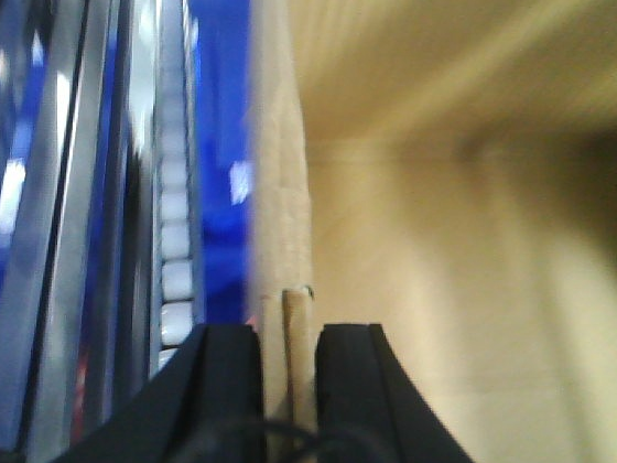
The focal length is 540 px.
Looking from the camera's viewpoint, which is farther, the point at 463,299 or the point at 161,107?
the point at 161,107

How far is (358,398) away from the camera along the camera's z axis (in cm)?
8.6

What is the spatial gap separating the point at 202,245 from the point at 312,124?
158 millimetres

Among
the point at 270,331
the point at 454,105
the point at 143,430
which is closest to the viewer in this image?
the point at 143,430

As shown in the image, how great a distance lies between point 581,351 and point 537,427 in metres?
0.05

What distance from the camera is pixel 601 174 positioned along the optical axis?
0.37 metres

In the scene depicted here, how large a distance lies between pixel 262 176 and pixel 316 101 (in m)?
0.19

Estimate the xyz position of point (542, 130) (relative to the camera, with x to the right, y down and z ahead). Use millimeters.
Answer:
(150, -65, 358)

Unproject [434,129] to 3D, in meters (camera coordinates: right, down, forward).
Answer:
(0.077, -0.062, 0.334)

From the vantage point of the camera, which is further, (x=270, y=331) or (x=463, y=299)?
(x=463, y=299)

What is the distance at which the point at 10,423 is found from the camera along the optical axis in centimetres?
33.8

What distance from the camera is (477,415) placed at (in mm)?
297

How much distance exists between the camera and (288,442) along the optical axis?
8.9 cm

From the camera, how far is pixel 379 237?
0.33 meters

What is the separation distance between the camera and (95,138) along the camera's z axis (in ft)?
1.51

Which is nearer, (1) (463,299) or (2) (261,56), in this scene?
(2) (261,56)

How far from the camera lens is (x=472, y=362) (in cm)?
30.8

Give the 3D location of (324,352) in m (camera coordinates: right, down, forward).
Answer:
(0.003, 0.021, 0.098)

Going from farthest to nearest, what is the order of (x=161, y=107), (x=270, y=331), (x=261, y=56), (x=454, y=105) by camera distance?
1. (x=161, y=107)
2. (x=454, y=105)
3. (x=261, y=56)
4. (x=270, y=331)

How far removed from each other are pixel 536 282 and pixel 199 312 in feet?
0.76

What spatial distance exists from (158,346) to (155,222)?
0.339 feet

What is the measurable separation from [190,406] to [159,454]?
15 millimetres

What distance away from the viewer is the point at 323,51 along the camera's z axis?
26.7cm
